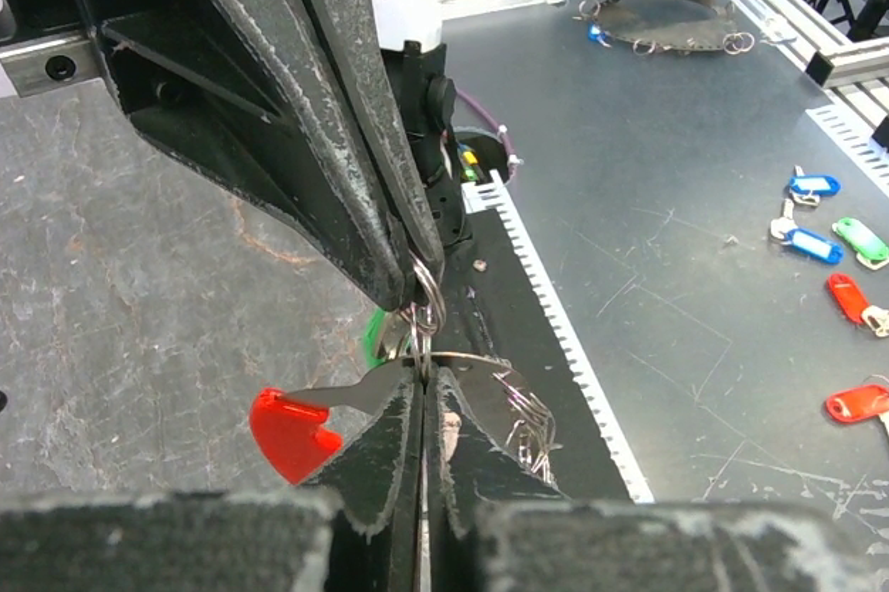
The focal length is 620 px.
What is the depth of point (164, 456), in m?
0.438
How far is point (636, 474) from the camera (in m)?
0.420
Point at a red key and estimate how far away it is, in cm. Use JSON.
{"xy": [855, 405], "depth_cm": 43.8}
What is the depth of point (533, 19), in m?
0.746
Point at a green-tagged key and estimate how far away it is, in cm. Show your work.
Pixel: (872, 251)
Opposite edges: (840, 220), (884, 264)
Size in the image = √((884 − 840)² + (264 − 220)²) = 62 px
Real size ≈ 5.2 cm
Depth = focal length × real size / size in the image = 620 × 5.2 / 62 = 52.0 cm
